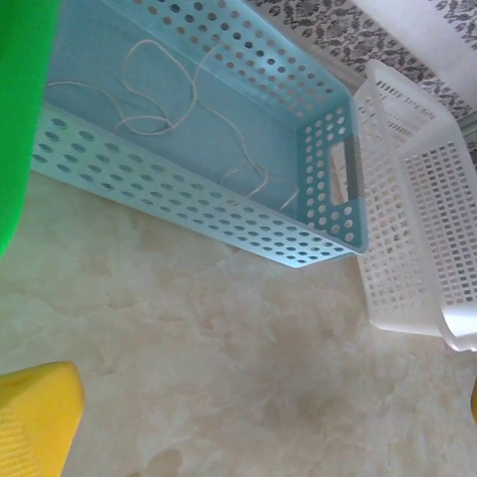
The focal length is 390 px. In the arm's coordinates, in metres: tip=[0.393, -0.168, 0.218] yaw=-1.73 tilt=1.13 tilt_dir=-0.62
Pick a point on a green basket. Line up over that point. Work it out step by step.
Green basket: at (7, 34)
Going straight down, the gripper lands at: (36, 420)
Error right in the image ≈ -0.082 m
Error up in the image ≈ 0.166 m
Image right, in the arm's axes = (cos(yaw), sin(yaw)) = (cos(-1.73), sin(-1.73)) = (-0.159, -0.987)
Image up, in the arm's axes = (-sin(yaw), cos(yaw)) = (0.987, -0.159)
Move = error right · image right + error up · image up = -0.082 · (-0.159, -0.987) + 0.166 · (0.987, -0.159) = (0.177, 0.055) m
Goal = tip + move = (0.393, -0.168) + (0.177, 0.055) = (0.570, -0.113) m
Distance to move = √(0.177² + 0.055²) = 0.185 m
Lined up already (within 0.02 m)? 0.185 ≥ 0.02, so no
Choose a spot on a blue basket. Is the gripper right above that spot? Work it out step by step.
Blue basket: at (292, 111)
Going straight down, the gripper lands at: (36, 420)
Error right in the image ≈ 0.178 m
Error up in the image ≈ 0.343 m
Image right, in the arm's axes = (cos(yaw), sin(yaw)) = (cos(-1.73), sin(-1.73)) = (-0.159, -0.987)
Image up, in the arm's axes = (-sin(yaw), cos(yaw)) = (0.987, -0.159)
Move = error right · image right + error up · image up = 0.178 · (-0.159, -0.987) + 0.343 · (0.987, -0.159) = (0.310, -0.230) m
Goal = tip + move = (0.393, -0.168) + (0.310, -0.230) = (0.703, -0.398) m
Distance to move = √(0.310² + (-0.230)²) = 0.386 m
Lined up (within 0.02 m)? 0.386 ≥ 0.02, so no
